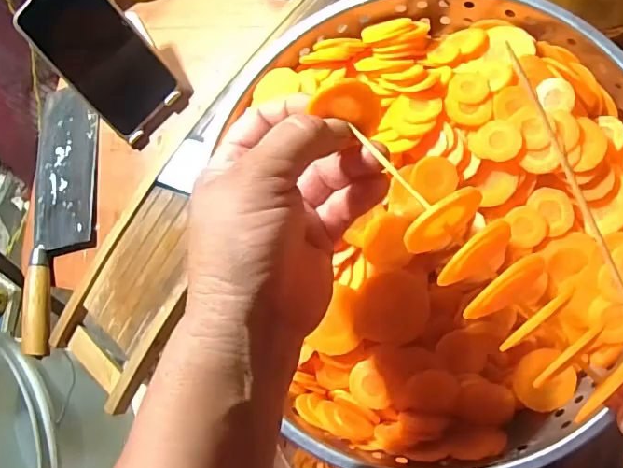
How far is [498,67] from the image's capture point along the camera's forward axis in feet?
1.210

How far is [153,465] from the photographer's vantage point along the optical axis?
226 millimetres

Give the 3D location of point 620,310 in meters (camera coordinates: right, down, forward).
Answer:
(0.202, 0.052, 0.338)

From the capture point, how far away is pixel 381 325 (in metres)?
0.366

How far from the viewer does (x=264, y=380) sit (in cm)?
24.8

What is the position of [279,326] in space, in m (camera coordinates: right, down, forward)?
(-0.015, 0.039, 0.251)

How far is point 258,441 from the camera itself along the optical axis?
24.9 cm

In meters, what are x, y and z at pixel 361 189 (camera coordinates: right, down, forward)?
(0.025, -0.022, 0.290)

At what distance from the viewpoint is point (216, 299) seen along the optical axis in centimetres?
24.1

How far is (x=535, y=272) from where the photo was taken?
0.232 m

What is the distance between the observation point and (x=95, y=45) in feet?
3.328

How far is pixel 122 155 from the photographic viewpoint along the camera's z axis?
21.31 inches

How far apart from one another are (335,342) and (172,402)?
0.161 meters
